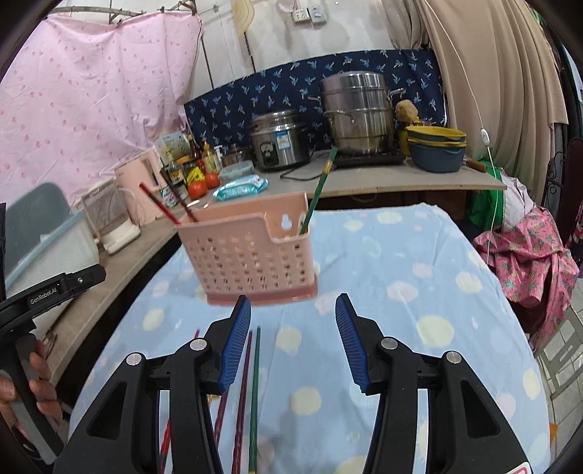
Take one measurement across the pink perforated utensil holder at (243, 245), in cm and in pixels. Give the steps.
True size ≈ 15.9 cm
Edges: (240, 199), (252, 303)
Size in pixels = √((252 − 240)² + (303 − 199)²) = 105 px
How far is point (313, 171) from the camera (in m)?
0.844
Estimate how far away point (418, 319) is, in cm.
25.4
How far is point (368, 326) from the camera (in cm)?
8.8
